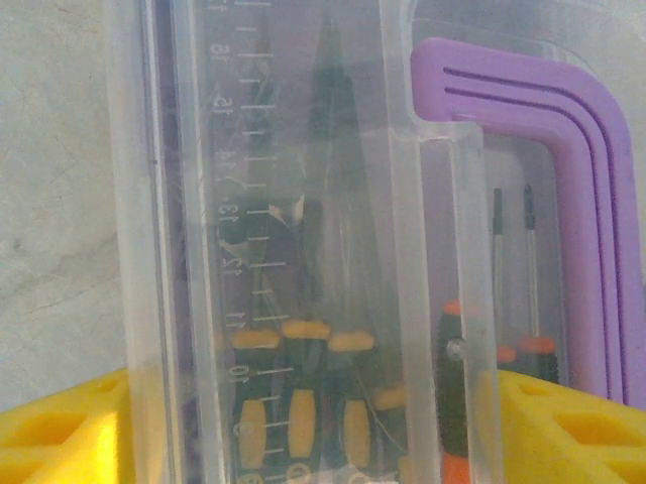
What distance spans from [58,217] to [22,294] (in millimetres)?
38

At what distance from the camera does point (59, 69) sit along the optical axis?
180 millimetres

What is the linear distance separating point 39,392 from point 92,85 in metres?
0.14

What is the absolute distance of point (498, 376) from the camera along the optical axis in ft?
0.28

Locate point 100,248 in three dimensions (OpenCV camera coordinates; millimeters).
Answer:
(-101, 2, 183)

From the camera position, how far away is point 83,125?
18.2 cm

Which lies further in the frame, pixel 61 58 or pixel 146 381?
pixel 61 58

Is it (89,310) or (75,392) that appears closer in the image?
(75,392)

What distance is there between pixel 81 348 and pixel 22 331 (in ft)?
0.09

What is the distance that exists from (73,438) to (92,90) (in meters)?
0.17

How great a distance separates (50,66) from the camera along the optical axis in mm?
179

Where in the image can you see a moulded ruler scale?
(252, 252)

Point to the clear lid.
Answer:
[303,151]

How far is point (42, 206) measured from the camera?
179 mm

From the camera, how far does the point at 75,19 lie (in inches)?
7.13

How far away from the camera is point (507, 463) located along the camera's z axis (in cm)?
7.9

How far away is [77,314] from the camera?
18.1 centimetres

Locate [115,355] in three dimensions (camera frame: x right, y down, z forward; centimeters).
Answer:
(-9.4, 5.3, 18.4)

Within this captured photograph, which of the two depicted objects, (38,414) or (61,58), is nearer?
(38,414)
